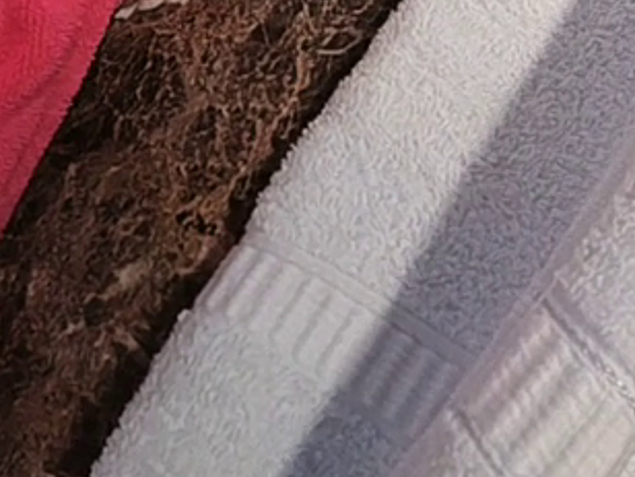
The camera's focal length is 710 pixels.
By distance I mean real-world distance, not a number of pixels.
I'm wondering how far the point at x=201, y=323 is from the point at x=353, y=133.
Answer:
6.0 centimeters
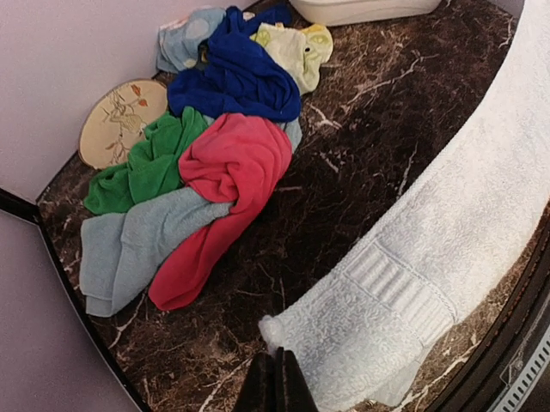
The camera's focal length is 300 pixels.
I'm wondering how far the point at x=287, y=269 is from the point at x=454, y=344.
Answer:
23.7 centimeters
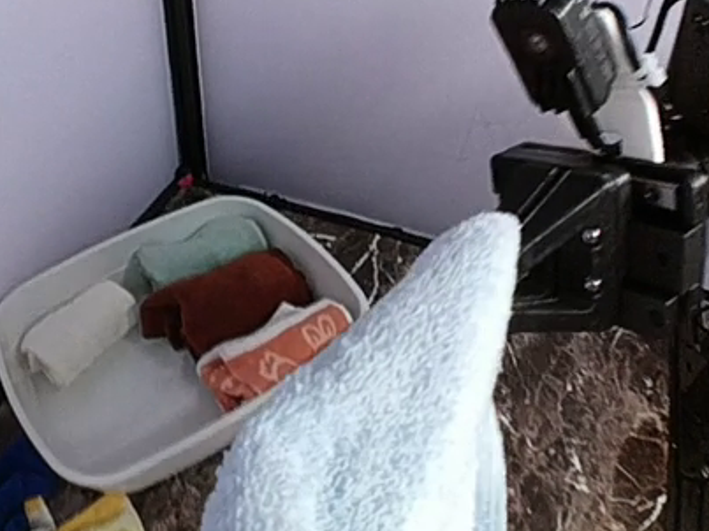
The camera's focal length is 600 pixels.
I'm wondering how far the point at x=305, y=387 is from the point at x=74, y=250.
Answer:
65.4 centimeters
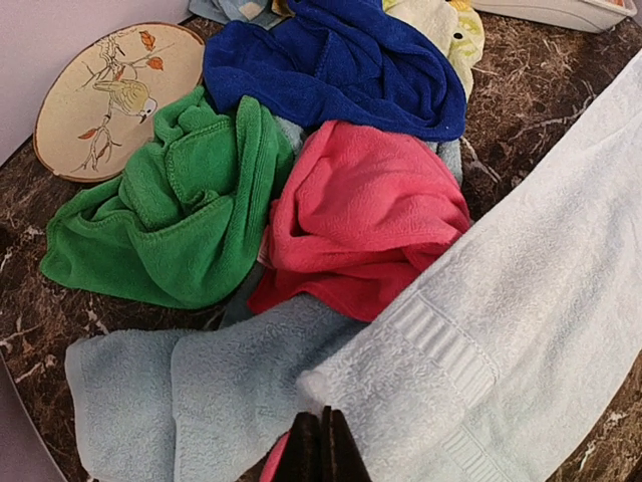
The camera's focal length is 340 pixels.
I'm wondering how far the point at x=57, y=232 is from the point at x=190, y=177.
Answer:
14.6 centimeters
